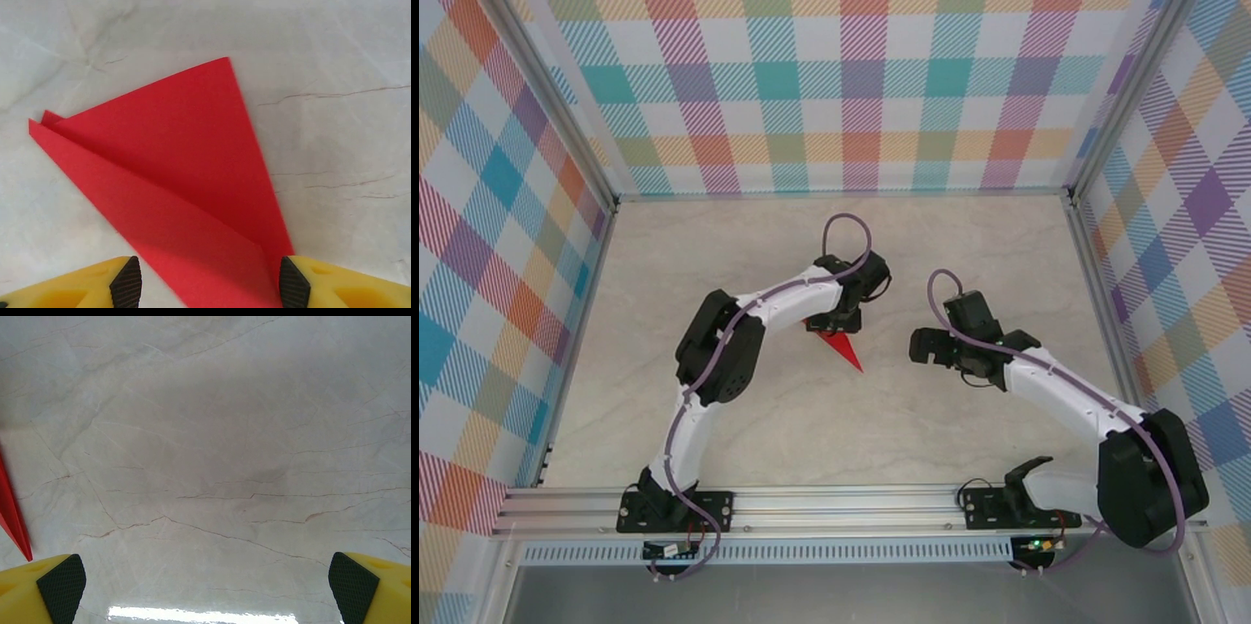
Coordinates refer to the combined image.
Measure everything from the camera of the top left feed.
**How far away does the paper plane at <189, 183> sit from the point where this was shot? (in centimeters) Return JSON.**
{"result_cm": 10.7}

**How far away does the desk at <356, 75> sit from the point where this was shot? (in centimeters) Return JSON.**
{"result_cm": 9.4}

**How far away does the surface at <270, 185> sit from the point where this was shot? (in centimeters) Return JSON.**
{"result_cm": 10.2}

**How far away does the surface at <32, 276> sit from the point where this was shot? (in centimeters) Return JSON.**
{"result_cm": 12.6}

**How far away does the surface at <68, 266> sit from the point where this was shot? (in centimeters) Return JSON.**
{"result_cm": 12.2}

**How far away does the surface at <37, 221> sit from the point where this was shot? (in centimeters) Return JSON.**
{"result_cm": 12.2}

